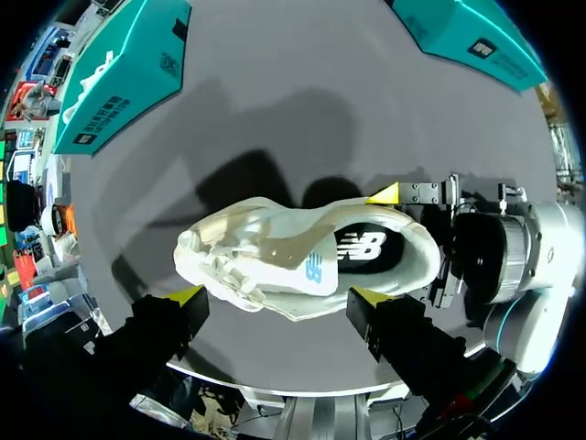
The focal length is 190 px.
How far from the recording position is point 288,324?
26.4 cm

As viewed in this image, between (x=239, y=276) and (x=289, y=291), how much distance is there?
0.05m

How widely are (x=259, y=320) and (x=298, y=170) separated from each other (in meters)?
0.23

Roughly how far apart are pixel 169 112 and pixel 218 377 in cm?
56.9

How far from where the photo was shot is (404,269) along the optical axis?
0.489ft

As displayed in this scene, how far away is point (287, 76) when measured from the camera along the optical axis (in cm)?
20.8

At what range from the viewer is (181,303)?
0.08 meters

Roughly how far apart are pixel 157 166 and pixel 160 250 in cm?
14.5

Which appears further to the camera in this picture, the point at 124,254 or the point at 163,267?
the point at 124,254

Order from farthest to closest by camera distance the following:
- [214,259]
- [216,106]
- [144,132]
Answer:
[144,132] > [216,106] > [214,259]

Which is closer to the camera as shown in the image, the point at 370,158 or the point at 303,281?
the point at 303,281

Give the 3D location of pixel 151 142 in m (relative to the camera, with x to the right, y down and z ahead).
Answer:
(-0.231, -0.131, 0.261)

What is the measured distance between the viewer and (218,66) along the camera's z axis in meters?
0.22

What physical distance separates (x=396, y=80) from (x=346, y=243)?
0.757 feet

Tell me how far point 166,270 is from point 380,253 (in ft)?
1.10

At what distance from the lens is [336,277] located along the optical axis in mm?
139

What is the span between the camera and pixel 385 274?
0.16 m

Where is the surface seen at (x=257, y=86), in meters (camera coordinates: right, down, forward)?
(-0.036, -0.177, 0.217)

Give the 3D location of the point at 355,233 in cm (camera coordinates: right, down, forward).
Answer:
(7.1, 1.5, 18.6)

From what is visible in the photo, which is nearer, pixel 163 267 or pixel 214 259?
pixel 214 259

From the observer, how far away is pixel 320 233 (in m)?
0.14

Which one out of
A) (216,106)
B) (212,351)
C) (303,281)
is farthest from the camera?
(212,351)

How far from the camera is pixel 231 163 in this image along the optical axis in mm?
241
